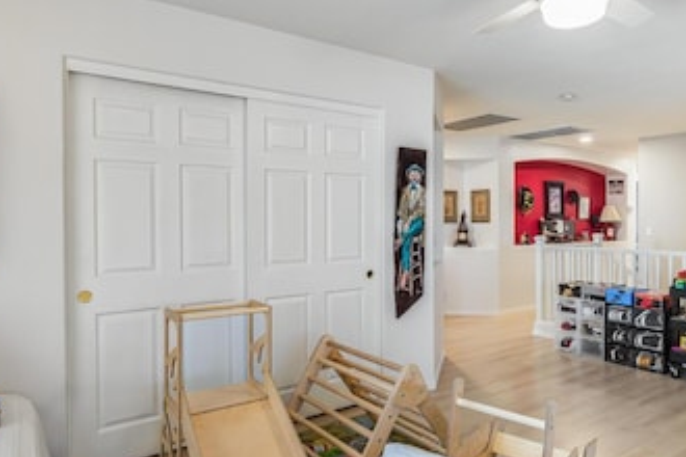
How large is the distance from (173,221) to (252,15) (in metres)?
1.22

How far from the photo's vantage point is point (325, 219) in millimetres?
3496

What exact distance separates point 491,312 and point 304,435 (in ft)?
14.2

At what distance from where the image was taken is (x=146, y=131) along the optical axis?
118 inches

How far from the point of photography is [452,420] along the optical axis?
2087 millimetres

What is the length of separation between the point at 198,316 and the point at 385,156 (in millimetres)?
1758

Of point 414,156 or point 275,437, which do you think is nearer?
point 275,437

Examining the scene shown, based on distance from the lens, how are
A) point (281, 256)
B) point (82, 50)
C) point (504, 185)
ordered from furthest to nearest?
point (504, 185)
point (281, 256)
point (82, 50)

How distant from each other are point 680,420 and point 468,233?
171 inches

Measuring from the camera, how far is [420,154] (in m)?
3.79

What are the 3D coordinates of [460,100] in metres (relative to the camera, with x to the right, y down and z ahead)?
(1.14, -1.20, 4.72)

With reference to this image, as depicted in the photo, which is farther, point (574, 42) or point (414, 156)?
point (414, 156)

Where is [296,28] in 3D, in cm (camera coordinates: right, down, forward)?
(-23, -119, 316)

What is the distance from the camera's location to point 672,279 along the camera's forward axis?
4235 millimetres

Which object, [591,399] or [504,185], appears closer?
[591,399]

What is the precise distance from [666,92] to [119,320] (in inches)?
174

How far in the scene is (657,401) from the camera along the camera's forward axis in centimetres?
331

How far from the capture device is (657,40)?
2886mm

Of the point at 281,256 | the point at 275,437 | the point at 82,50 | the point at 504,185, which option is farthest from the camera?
the point at 504,185

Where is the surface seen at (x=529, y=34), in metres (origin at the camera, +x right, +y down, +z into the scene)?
(1.13, -1.17, 2.94)

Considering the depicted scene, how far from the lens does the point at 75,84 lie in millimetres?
2852

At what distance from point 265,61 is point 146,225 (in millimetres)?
1153

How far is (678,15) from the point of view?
98.6 inches
